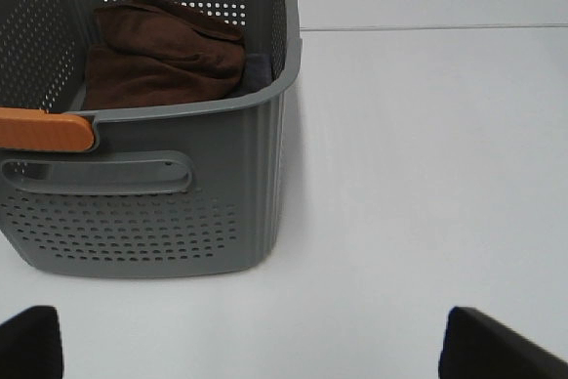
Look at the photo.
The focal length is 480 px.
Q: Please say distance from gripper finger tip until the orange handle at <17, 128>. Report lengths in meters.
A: 0.203m
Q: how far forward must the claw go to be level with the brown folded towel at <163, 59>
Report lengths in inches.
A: 17.1in
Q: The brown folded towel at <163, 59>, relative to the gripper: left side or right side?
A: Left
